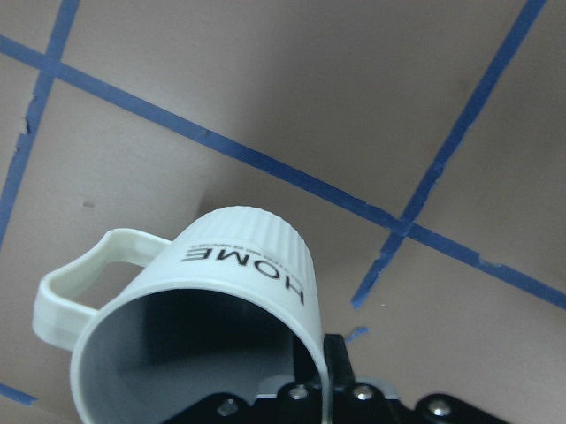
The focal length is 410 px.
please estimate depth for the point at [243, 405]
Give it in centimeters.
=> 10.7 centimeters
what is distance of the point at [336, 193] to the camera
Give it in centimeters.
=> 25.7 centimeters
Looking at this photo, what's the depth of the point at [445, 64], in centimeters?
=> 23.5 centimeters
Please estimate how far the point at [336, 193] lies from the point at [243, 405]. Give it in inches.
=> 6.6 inches
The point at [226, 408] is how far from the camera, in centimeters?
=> 10.4 centimeters
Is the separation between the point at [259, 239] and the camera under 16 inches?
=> yep
